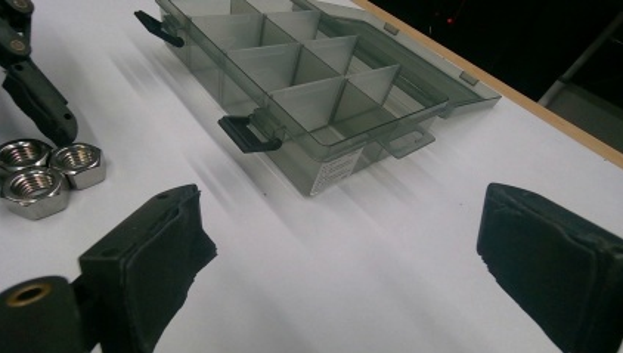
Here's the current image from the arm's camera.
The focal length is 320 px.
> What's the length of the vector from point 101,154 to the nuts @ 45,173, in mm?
roughly 24 mm
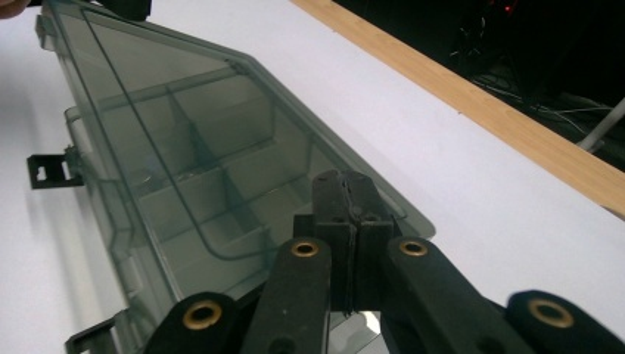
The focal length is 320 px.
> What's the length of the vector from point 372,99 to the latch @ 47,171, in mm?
roughly 262 mm
